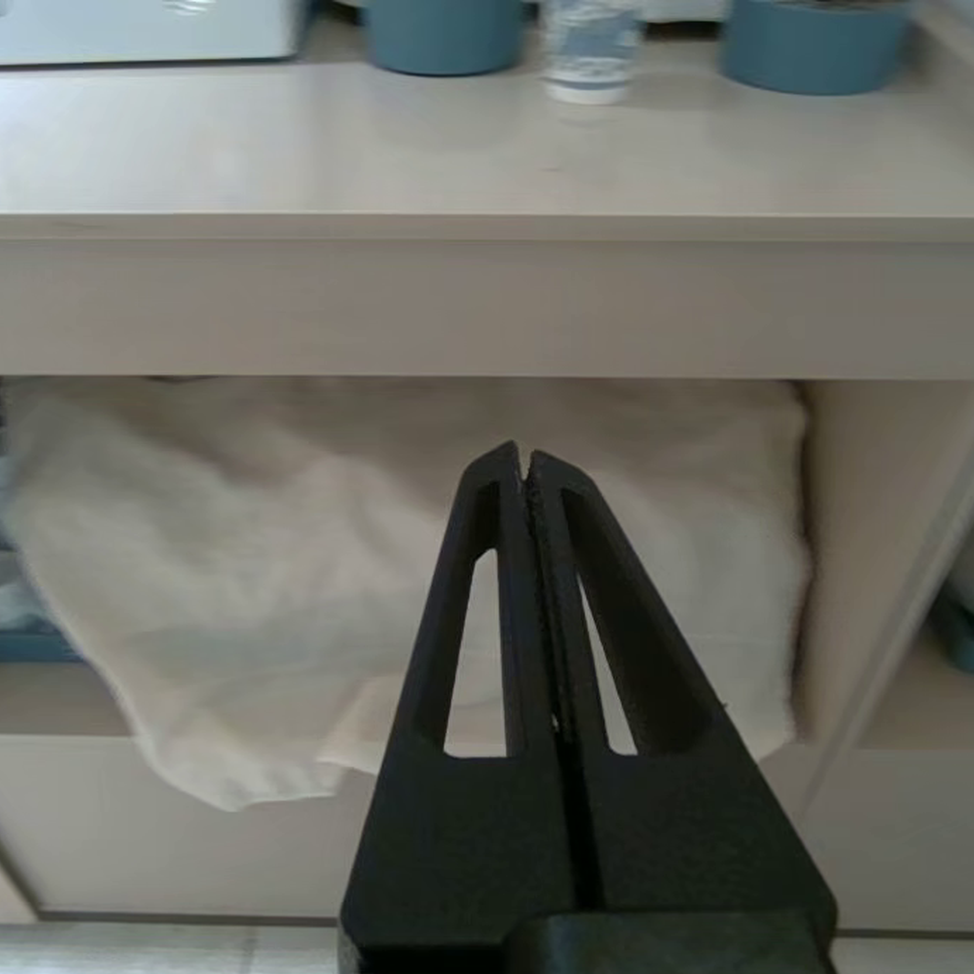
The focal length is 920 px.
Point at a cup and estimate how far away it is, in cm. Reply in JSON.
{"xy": [578, 75], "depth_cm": 57.8}
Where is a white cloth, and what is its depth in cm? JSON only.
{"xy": [227, 509], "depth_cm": 78.2}
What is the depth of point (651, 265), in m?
0.487
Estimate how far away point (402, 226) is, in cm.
47.3
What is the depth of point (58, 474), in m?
0.798
